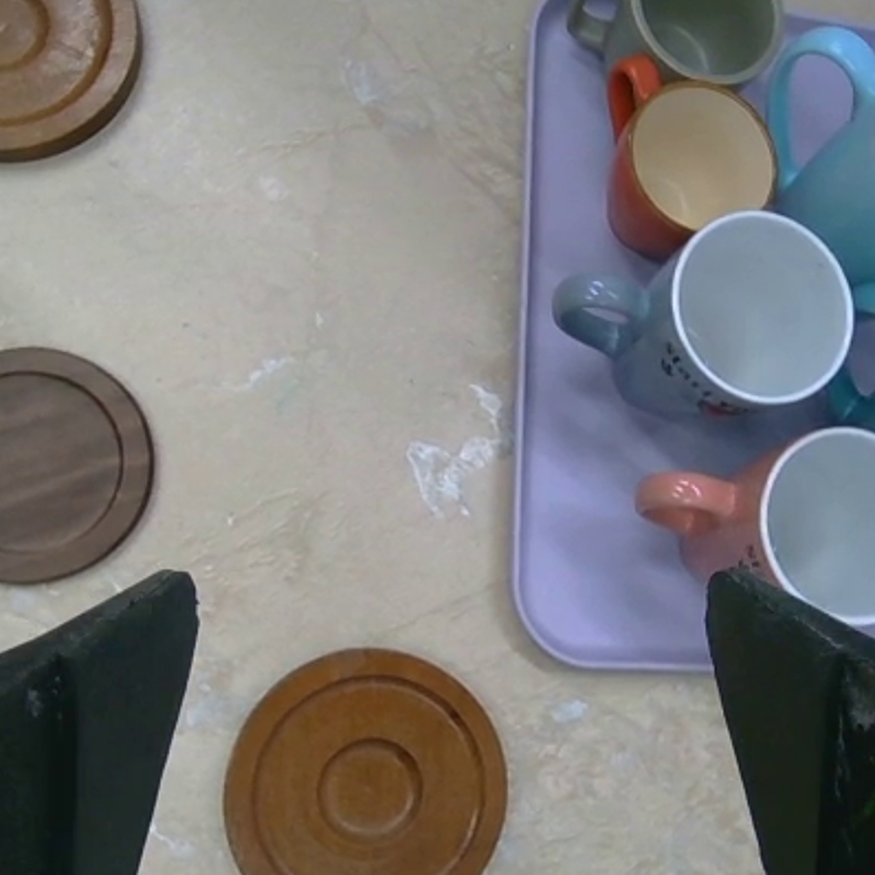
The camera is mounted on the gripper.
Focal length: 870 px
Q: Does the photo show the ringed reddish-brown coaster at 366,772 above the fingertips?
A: No.
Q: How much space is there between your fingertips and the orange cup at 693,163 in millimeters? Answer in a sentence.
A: The distance separating the orange cup at 693,163 from the fingertips is 256 mm.
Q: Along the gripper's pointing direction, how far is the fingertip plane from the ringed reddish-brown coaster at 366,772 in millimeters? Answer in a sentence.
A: The axial distance from the jaws to the ringed reddish-brown coaster at 366,772 is 44 mm.
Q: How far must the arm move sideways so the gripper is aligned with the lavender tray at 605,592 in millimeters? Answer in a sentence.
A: The left/right displacement of the lavender tray at 605,592 relative to the tool tip is 64 mm to the right.
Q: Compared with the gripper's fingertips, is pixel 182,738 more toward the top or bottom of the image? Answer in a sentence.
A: Pixel 182,738 is nearer the bottom of the image than the gripper's fingertips.
